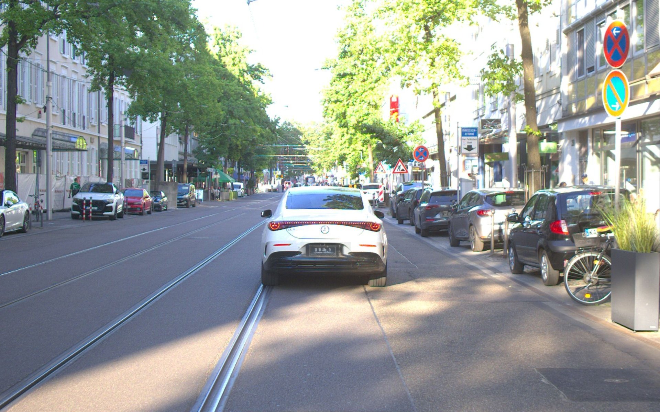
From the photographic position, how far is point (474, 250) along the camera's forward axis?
93.3ft

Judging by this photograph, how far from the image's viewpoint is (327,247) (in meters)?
15.9

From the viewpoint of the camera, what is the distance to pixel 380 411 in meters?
7.85

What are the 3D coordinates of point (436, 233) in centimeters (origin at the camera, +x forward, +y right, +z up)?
(3471, 320, -93)

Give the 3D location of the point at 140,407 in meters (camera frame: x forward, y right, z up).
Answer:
(7.95, -1.26, -1.38)

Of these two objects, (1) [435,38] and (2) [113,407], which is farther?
(1) [435,38]

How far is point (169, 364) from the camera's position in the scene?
32.0ft

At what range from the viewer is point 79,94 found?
230ft

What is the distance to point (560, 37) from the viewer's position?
4170 cm

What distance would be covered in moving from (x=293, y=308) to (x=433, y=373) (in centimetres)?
489

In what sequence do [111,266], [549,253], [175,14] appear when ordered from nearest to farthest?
[549,253] → [111,266] → [175,14]

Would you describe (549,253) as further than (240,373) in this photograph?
Yes

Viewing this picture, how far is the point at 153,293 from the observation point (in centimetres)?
1613

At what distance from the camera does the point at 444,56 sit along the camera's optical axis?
3874 cm

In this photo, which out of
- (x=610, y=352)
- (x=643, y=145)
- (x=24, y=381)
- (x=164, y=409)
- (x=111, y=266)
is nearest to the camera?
(x=164, y=409)

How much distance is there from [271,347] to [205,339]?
0.81 m

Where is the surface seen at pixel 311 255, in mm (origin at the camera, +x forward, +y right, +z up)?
(15720, -212, -717)

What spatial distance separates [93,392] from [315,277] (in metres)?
8.14

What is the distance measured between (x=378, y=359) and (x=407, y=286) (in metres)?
7.46

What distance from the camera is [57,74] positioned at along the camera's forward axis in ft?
210

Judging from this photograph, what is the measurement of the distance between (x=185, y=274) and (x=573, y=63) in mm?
22641

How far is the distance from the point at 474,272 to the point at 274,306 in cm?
730

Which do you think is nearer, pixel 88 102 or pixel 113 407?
pixel 113 407
